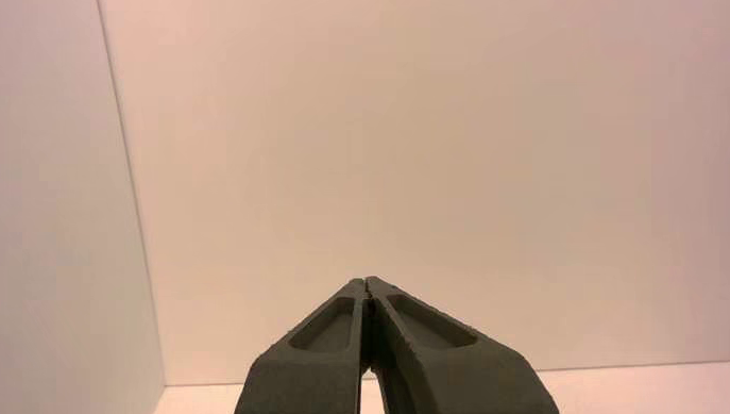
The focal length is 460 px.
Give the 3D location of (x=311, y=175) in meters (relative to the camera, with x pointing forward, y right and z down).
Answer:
(0.595, -0.070, -0.041)

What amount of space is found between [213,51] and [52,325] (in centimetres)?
35.1

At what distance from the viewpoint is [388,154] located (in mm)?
592

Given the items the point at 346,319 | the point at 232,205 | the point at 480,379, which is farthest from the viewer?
the point at 232,205

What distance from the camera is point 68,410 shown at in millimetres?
446

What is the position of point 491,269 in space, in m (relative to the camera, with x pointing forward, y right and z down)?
(0.651, 0.175, 0.088)

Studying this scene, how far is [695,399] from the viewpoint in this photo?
2.124ft

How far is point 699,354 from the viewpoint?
719mm

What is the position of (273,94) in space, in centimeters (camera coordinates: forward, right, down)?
(56.7, -11.4, -13.9)

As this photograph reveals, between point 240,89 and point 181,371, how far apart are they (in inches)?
16.63

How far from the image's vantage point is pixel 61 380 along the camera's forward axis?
437 millimetres

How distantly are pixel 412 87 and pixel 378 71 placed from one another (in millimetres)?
46

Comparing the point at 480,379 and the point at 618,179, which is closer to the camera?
the point at 480,379

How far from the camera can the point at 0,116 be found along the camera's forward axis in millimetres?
378

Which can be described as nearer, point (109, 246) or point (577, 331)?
point (109, 246)

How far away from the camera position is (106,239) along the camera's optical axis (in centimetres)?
52.9

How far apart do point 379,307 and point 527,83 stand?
0.536m

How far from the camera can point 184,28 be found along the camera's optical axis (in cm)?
54.4

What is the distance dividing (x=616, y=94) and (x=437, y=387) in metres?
0.623

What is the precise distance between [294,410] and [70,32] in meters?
0.558

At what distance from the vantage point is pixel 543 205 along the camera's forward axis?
62.9cm

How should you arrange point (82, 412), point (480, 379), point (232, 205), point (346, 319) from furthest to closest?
point (232, 205) → point (82, 412) → point (346, 319) → point (480, 379)

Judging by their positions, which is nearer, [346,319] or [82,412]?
[346,319]
